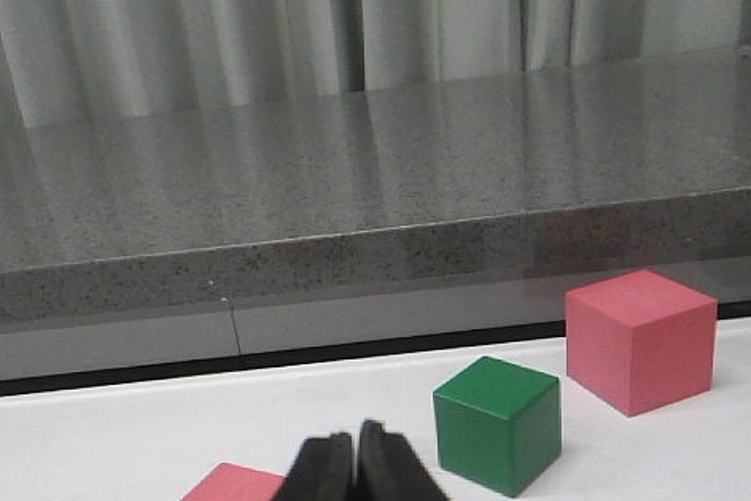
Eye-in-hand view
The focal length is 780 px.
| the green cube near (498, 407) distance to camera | 39 cm |
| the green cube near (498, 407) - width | 6 cm |
